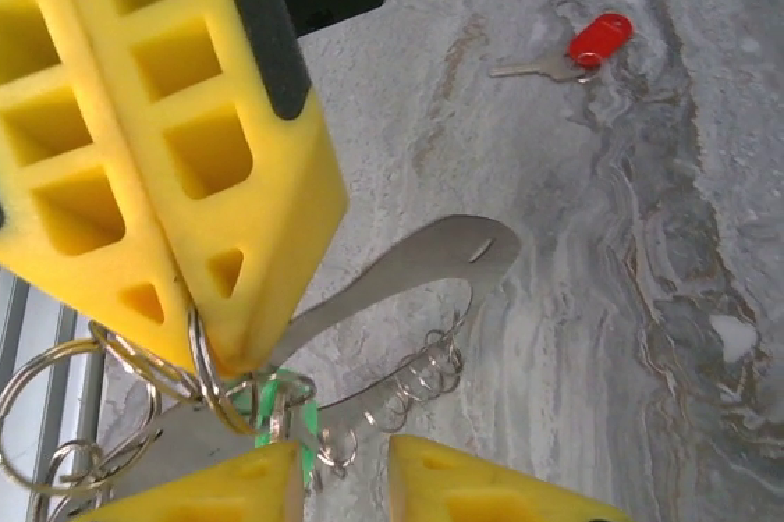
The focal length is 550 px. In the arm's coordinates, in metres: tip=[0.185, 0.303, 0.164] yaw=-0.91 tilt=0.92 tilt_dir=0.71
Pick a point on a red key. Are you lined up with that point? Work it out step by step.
Red key: pixel (598, 36)
Where the gripper would land if lowered vertically: (371, 509)
Offset right in the image ≈ 0.142 m
Offset up in the image ≈ 0.245 m
Image right, in the arm's axes = (cos(yaw), sin(yaw)) = (cos(-0.91), sin(-0.91)) = (0.614, -0.790)
Image up, in the arm's axes = (-sin(yaw), cos(yaw)) = (0.790, 0.614)
Move = offset right · image right + offset up · image up = 0.142 · (0.614, -0.790) + 0.245 · (0.790, 0.614) = (0.281, 0.038) m
New position = tip + move = (0.185, 0.303) + (0.281, 0.038) = (0.466, 0.341) m
Length of the move = √(0.281² + 0.038²) = 0.284 m
Lined up (within 0.02 m)? 0.284 ≥ 0.02, so no
